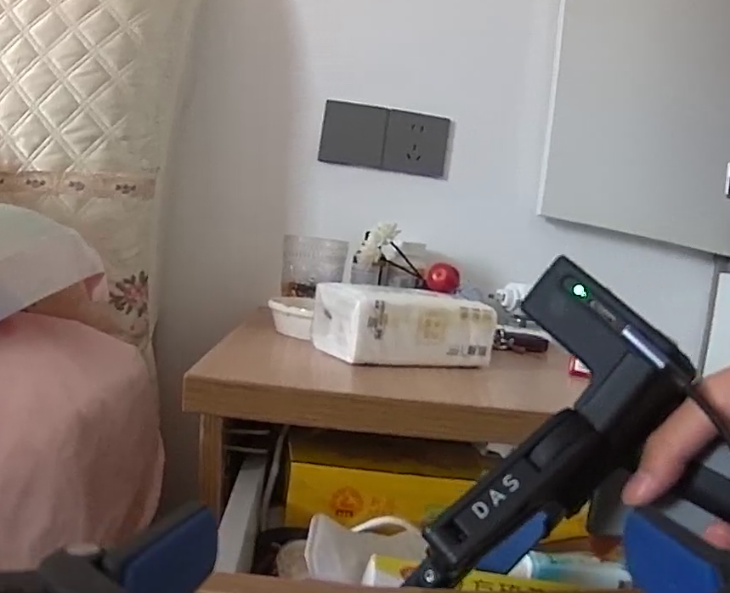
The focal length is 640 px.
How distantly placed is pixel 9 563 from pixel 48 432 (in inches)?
4.80

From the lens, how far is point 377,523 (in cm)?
40.5

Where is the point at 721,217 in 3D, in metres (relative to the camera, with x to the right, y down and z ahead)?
(0.550, -0.137, 0.867)

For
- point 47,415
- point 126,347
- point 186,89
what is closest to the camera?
point 47,415

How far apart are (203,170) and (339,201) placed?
0.189m

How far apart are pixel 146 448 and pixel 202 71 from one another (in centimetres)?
50.3

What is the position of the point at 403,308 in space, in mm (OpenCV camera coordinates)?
(30, 10, 496)

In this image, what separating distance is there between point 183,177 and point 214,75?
5.72 inches

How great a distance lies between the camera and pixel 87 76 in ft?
2.160

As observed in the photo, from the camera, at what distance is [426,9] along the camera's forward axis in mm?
826

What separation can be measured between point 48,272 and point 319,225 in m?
0.411

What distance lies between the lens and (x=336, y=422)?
39.7cm

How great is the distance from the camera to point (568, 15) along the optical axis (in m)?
0.821

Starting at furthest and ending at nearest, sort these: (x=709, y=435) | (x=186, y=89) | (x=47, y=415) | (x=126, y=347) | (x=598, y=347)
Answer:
(x=186, y=89) → (x=126, y=347) → (x=47, y=415) → (x=598, y=347) → (x=709, y=435)

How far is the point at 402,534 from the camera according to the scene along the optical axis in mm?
388

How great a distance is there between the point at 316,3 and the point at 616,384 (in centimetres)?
75.1

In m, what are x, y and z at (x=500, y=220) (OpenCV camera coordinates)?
(0.187, -0.109, 0.866)

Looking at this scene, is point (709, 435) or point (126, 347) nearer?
point (709, 435)

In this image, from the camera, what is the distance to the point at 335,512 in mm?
413

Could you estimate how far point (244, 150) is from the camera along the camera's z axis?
819 millimetres

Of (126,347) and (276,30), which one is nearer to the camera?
(126,347)

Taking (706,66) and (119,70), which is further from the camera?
(706,66)

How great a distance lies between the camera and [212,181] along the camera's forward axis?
817 millimetres
